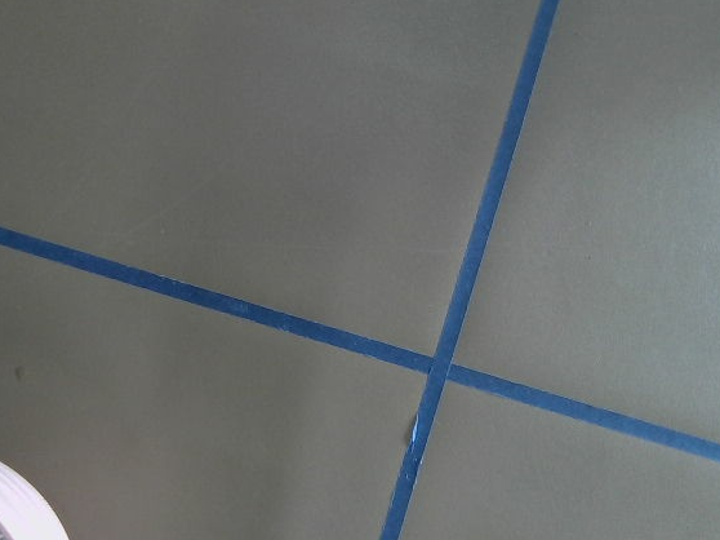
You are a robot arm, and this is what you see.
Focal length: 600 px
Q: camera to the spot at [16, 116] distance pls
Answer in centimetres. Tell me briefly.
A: It's roughly 34.8 cm from the lens.
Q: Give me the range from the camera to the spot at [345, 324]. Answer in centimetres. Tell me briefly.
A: Close to 34.4 cm.
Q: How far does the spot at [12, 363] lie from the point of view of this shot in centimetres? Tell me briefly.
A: The camera is 34.0 cm from the spot at [12, 363].
